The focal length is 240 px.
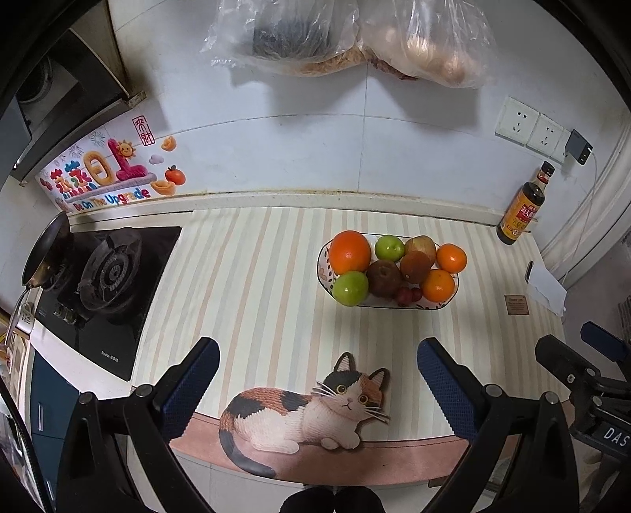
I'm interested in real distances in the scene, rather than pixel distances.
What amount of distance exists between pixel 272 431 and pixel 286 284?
26.9 cm

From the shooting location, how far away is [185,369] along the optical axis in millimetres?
81

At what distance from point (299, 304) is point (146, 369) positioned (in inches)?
13.71

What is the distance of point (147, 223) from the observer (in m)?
0.57

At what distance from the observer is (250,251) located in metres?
0.50

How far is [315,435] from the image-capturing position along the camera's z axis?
0.31 m

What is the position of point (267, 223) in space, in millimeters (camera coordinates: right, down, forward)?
(-115, -102, 541)

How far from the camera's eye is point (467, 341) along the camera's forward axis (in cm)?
37.6

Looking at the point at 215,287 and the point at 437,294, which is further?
the point at 215,287

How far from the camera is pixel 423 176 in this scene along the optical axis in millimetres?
458

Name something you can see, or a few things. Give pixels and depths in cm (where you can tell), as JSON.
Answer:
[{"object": "striped mat", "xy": [252, 276], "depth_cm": 46.9}, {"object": "black pan", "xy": [45, 253]}]

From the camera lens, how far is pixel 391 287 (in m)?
0.39

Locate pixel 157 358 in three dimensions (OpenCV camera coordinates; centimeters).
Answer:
(-31.7, 17.8, 37.9)

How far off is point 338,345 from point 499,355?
326 mm

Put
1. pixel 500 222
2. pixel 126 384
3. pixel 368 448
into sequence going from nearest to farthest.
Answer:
pixel 368 448 → pixel 126 384 → pixel 500 222

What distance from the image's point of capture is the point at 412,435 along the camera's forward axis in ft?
0.99

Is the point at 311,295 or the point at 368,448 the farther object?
the point at 311,295

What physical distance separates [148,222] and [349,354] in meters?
0.64
